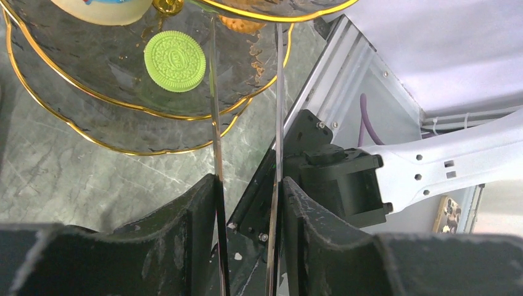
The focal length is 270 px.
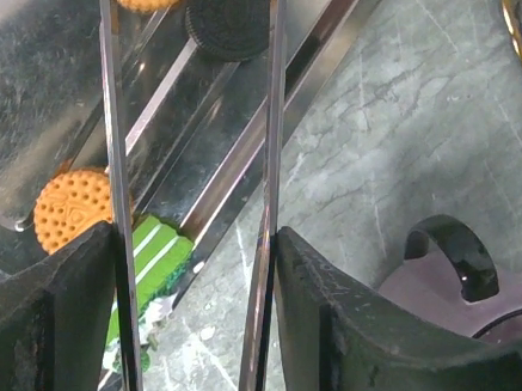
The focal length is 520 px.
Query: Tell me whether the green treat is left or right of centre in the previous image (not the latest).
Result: Left
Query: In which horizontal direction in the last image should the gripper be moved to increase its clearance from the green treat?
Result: Right
